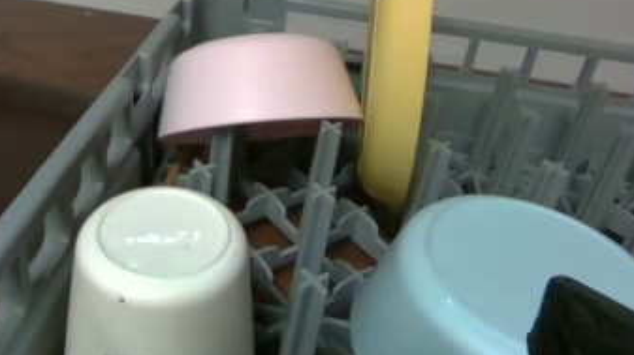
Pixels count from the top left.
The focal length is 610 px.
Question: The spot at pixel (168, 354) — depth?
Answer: roughly 19.1 cm

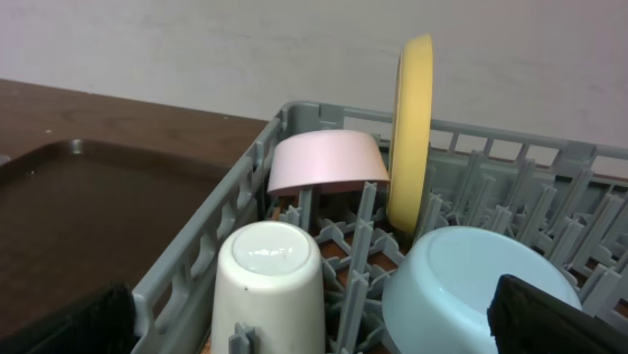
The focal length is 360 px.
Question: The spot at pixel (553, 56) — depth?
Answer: roughly 50.5 cm

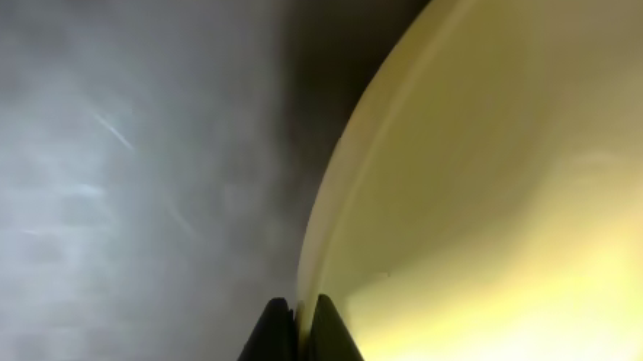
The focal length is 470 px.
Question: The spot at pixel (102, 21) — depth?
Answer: roughly 12.2 cm

